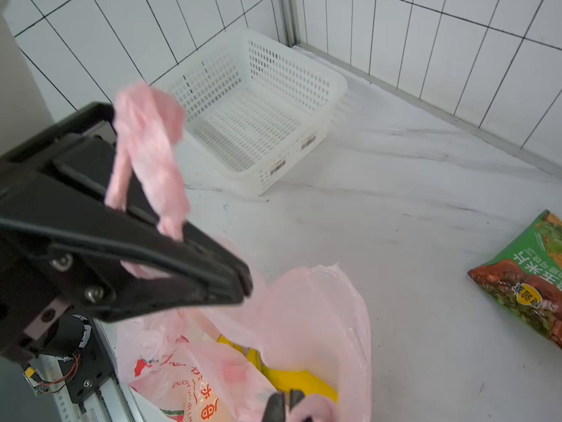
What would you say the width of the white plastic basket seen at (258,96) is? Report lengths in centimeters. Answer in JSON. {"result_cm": 27.9}
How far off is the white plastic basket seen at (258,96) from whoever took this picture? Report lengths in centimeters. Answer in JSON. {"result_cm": 66.0}
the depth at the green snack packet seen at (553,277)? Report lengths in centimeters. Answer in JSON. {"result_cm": 36.2}
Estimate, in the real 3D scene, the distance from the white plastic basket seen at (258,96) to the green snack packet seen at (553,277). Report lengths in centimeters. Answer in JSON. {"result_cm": 62.2}
